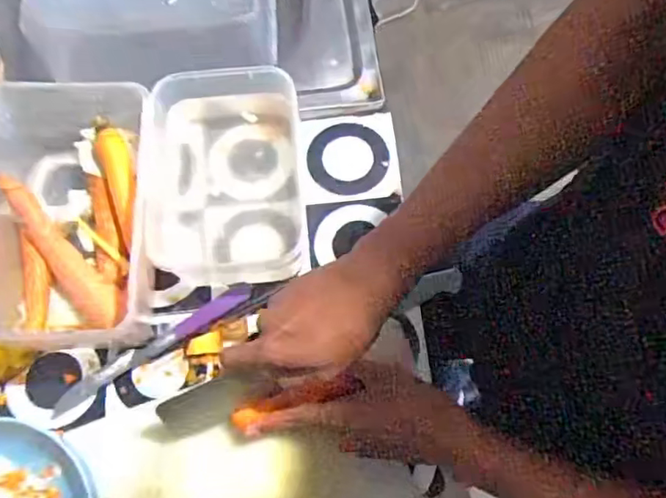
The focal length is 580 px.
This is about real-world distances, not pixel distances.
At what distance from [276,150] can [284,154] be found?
0.010 metres

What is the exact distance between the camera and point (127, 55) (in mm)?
677

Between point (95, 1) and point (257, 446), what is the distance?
514 millimetres

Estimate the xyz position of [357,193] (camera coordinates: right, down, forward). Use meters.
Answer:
(0.025, -0.057, 0.595)

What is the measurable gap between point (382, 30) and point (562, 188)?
145.2 cm

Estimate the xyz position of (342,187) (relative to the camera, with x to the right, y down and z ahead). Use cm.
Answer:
(1.0, -6.4, 59.8)

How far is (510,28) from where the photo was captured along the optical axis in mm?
1684

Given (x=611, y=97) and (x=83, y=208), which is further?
(x=83, y=208)

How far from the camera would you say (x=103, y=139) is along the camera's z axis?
550 millimetres

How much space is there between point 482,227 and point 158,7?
1.538 feet

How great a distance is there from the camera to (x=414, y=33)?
1.676 metres

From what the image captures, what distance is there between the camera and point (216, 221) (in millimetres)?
567

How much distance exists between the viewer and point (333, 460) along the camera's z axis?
1.642 ft

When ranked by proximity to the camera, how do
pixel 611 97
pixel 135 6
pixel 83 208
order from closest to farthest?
pixel 611 97 → pixel 83 208 → pixel 135 6

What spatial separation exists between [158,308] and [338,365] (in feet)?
0.750

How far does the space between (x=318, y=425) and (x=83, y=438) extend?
216 millimetres

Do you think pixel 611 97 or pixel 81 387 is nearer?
pixel 611 97

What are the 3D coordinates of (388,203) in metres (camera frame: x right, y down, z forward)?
(0.057, -0.046, 0.589)

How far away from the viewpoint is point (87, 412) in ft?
1.710

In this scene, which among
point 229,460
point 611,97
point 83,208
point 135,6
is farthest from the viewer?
point 135,6

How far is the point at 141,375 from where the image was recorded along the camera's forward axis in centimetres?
53.5

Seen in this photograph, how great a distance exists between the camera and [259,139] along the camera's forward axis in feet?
1.943

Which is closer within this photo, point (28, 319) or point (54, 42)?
point (28, 319)
